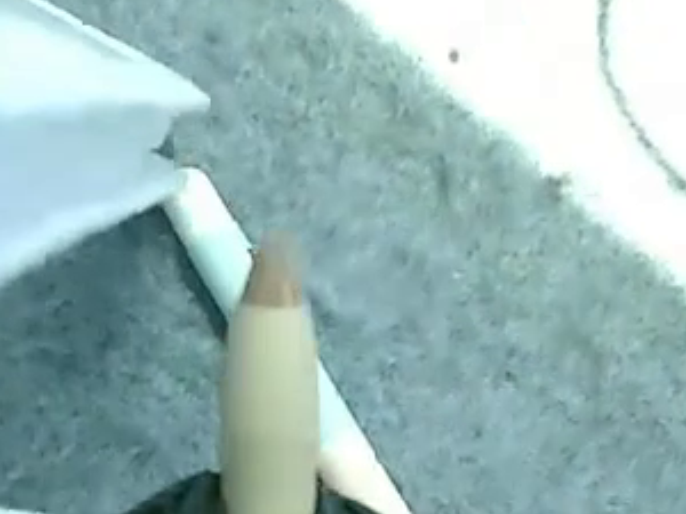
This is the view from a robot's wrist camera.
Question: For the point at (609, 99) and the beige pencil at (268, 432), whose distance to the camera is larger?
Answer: the point at (609, 99)

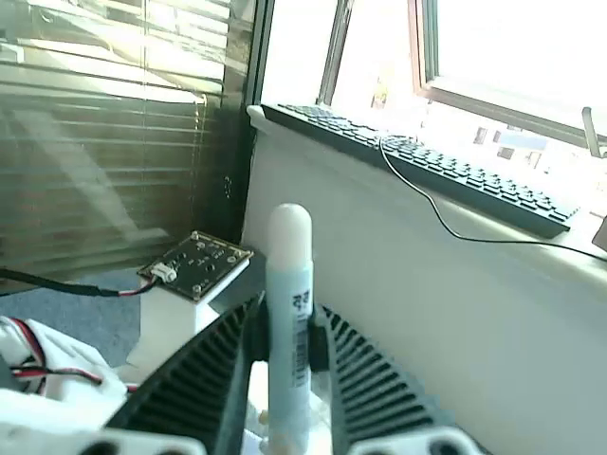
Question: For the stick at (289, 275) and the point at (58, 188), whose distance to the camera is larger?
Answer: the point at (58, 188)

